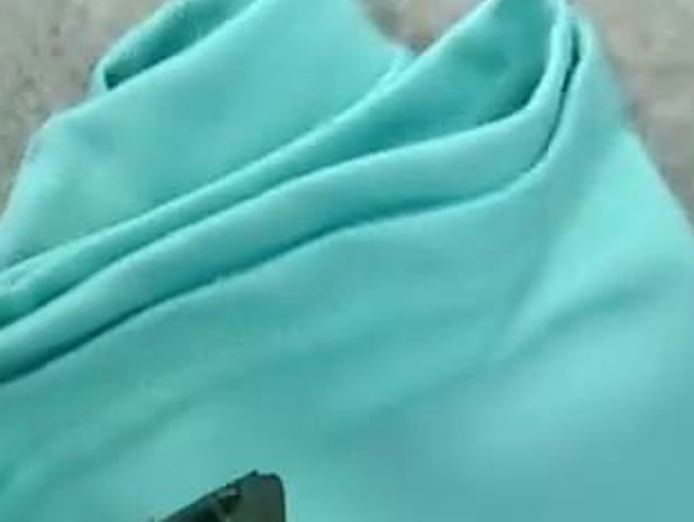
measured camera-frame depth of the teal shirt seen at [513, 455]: 15 cm
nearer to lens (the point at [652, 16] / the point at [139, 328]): the point at [139, 328]
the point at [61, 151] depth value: 13 cm
